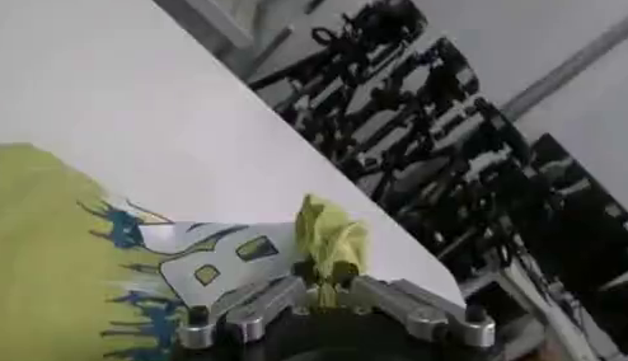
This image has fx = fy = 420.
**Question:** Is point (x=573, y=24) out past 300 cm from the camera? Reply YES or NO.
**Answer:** NO.

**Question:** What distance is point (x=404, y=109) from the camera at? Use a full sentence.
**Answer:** The camera sees point (x=404, y=109) at a depth of 129 cm.

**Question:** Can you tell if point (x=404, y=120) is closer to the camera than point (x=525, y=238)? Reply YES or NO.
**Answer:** YES.

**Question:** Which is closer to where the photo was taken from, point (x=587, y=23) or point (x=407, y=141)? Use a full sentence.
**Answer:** Out of point (x=587, y=23) and point (x=407, y=141), closest to the camera is point (x=407, y=141).

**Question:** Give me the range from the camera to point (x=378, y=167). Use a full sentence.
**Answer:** The camera sees point (x=378, y=167) at a depth of 151 cm.

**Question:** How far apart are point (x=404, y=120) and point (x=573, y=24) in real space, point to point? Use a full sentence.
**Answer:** A string stretched from point (x=404, y=120) to point (x=573, y=24) would measure 93 cm.

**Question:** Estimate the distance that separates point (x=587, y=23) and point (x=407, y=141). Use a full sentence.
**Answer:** Point (x=587, y=23) and point (x=407, y=141) sit about 95 cm from each other.

